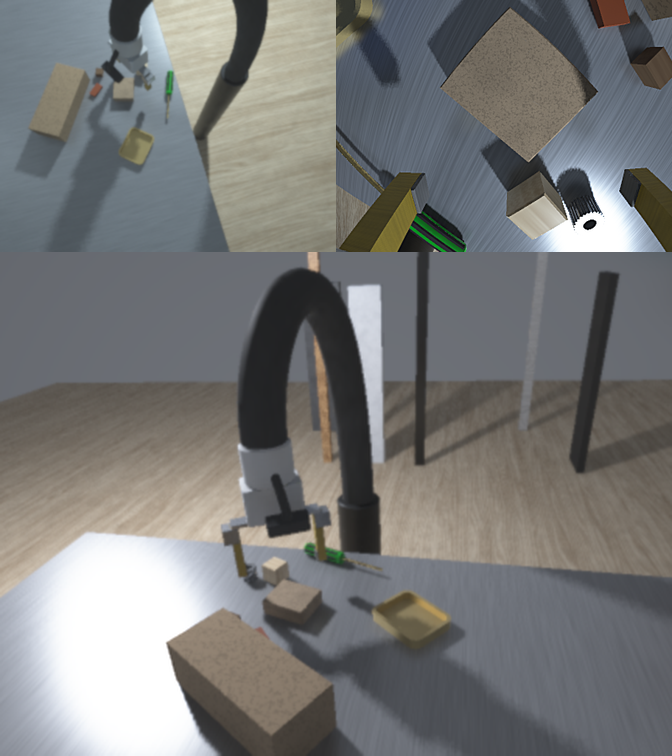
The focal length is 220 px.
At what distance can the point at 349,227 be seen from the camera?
3.719ft

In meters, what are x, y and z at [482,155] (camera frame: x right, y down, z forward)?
(-0.015, 0.022, 0.154)

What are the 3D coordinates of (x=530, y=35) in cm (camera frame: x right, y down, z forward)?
(1.4, -4.8, 10.7)

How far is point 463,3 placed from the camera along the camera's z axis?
124 mm

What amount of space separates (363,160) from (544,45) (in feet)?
0.555

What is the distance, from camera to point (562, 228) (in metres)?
0.172

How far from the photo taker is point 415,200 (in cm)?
9.3

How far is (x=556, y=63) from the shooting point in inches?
4.38

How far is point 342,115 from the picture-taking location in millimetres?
148

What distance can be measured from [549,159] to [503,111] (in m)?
0.057

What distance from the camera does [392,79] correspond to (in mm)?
140

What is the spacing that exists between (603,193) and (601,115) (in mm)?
67

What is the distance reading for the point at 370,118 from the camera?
149 millimetres

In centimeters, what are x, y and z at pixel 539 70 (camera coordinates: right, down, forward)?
(1.9, -3.0, 11.3)

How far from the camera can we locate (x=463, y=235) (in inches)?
7.02

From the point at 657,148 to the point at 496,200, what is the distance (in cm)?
14.1
